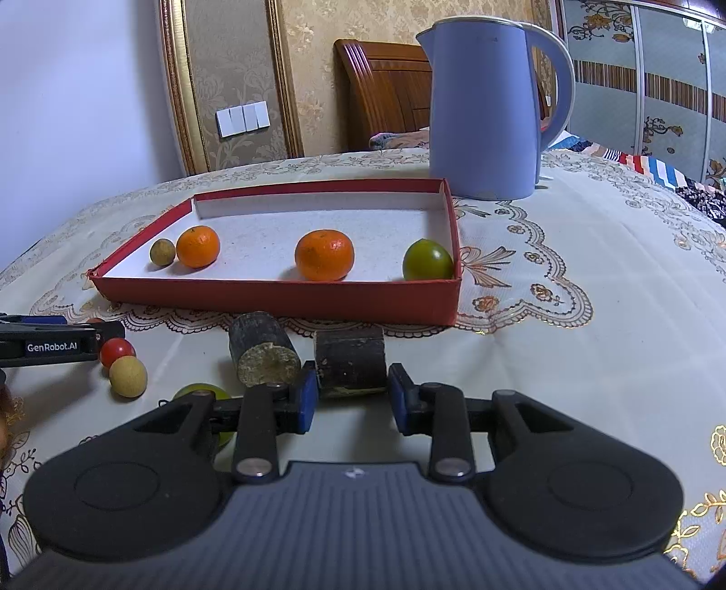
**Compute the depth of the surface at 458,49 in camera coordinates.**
The camera is 30.4 cm from the surface at 458,49.

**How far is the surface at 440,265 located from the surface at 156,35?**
I'd say 113.4 cm.

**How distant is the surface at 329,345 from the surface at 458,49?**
That's roughly 36.4 cm.

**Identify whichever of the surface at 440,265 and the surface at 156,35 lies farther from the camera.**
The more distant is the surface at 156,35.

